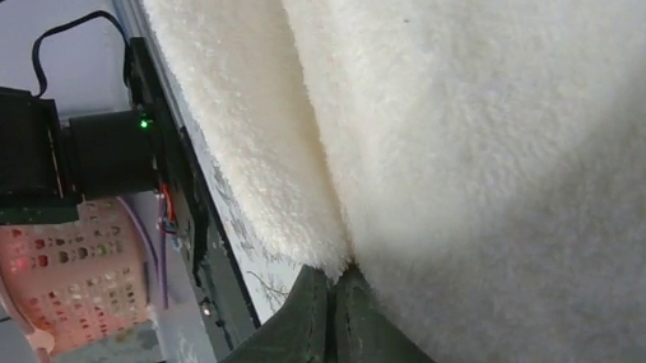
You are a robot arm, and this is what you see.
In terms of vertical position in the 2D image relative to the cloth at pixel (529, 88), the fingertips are further down.
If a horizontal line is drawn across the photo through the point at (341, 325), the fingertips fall above it.
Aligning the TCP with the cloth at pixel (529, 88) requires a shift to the right.
